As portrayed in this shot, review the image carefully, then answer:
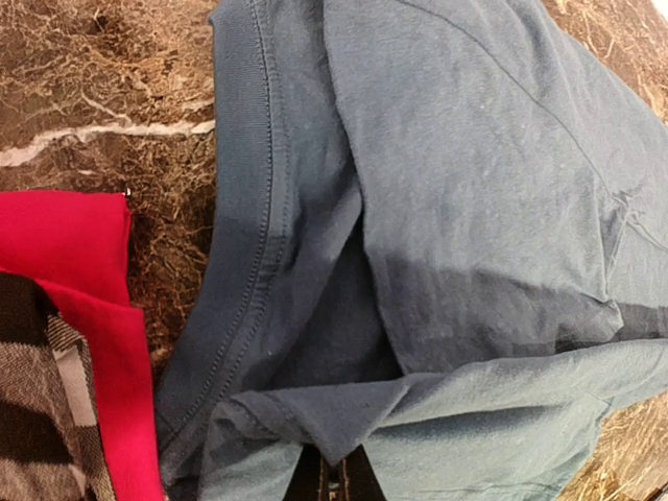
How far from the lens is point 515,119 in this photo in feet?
0.490

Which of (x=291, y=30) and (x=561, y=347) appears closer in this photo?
(x=291, y=30)

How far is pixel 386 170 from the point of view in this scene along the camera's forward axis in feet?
0.434

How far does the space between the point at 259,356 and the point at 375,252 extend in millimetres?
59

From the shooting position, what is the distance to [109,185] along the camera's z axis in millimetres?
116

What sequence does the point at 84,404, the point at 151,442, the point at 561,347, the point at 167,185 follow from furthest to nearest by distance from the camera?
the point at 561,347 > the point at 167,185 > the point at 151,442 > the point at 84,404

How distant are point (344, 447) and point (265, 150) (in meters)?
0.097

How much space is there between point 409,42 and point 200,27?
0.278 feet

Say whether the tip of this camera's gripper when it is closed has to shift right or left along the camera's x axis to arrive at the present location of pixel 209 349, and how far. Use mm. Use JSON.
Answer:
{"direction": "left", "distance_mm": 45}

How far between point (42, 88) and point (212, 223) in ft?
0.312

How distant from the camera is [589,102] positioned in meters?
0.168

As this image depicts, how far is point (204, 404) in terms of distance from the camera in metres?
0.121

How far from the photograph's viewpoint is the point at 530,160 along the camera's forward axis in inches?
6.14

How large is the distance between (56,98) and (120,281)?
81 millimetres

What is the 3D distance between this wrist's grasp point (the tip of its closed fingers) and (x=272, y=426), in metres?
0.019

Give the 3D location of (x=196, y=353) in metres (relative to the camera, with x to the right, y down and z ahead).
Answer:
(-0.047, 0.037, 0.123)

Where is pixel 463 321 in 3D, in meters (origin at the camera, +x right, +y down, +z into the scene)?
(0.063, 0.032, 0.153)

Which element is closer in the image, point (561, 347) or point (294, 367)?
point (294, 367)

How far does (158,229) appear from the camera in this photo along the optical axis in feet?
0.402

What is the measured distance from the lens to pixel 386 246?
137 millimetres

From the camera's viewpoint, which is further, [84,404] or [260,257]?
[260,257]

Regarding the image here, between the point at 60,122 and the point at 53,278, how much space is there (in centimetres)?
6.6

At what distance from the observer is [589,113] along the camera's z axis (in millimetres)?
168

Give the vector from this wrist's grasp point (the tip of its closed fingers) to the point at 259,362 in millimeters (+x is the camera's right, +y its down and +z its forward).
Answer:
(-27, -13, 33)

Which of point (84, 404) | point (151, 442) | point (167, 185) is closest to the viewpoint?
point (84, 404)

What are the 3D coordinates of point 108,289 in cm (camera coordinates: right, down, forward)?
(-6.7, 1.2, 9.7)

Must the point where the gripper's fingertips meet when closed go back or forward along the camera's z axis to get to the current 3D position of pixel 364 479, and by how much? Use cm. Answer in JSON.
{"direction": "back", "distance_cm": 2.8}
